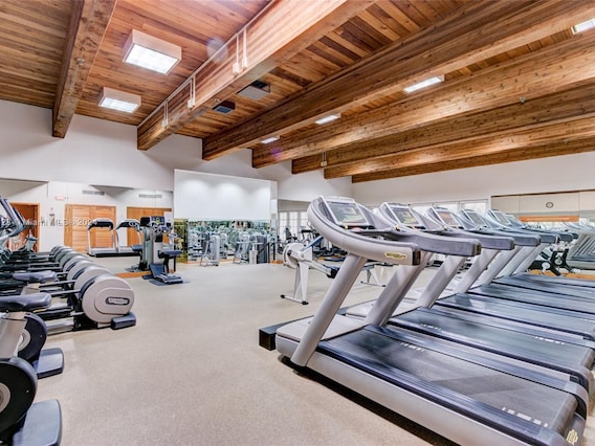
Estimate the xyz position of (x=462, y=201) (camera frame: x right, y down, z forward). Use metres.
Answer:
(5.62, -0.73, 10.68)

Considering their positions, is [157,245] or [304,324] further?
[157,245]

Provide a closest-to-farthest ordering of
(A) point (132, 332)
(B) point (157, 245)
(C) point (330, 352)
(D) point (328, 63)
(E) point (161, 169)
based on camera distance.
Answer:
(C) point (330, 352), (A) point (132, 332), (D) point (328, 63), (B) point (157, 245), (E) point (161, 169)

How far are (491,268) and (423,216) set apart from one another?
2.25 metres

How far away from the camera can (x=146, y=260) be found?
24.2 feet

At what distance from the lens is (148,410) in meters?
2.02

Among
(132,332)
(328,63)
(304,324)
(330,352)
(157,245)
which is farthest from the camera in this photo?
(157,245)

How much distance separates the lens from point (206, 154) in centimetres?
905

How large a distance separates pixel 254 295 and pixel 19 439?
3795 millimetres

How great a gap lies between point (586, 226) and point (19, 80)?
12.6 meters

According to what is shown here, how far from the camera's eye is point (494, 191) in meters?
9.95

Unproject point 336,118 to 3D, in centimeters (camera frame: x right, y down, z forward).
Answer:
(89, -238, 717)

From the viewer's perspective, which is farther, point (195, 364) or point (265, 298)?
point (265, 298)

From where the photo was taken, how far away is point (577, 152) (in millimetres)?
8501

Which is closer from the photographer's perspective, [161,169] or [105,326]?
[105,326]

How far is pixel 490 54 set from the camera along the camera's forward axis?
11.3 feet

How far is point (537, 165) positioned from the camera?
9.22m

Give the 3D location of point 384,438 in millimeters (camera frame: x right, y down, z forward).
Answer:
(496, 1223, 1783)

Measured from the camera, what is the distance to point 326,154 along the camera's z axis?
33.8ft

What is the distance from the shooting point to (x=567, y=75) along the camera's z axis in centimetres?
411

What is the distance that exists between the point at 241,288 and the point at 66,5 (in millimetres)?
4644

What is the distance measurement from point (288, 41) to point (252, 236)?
730 centimetres

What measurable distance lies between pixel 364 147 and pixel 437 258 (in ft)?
15.2
